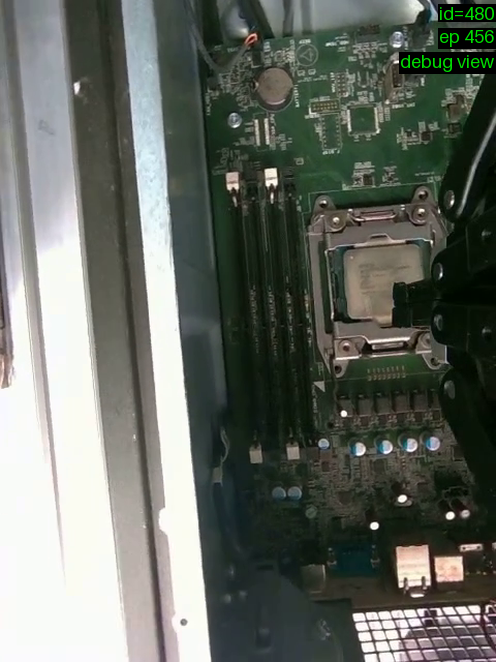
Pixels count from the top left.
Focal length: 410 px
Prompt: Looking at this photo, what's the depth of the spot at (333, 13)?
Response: 10 in.

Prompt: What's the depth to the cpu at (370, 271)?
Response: 9 in.

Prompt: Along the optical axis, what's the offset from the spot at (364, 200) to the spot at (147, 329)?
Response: -6 in.

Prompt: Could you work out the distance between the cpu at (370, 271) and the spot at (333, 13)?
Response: 6 in.

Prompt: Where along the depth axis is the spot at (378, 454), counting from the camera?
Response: 9 in.

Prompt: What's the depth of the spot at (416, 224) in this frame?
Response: 9 in.

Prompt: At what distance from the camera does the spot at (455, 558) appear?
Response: 8 in.

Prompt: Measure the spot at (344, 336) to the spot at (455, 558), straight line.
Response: 5 in.

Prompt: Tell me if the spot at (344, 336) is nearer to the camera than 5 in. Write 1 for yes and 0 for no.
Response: 0

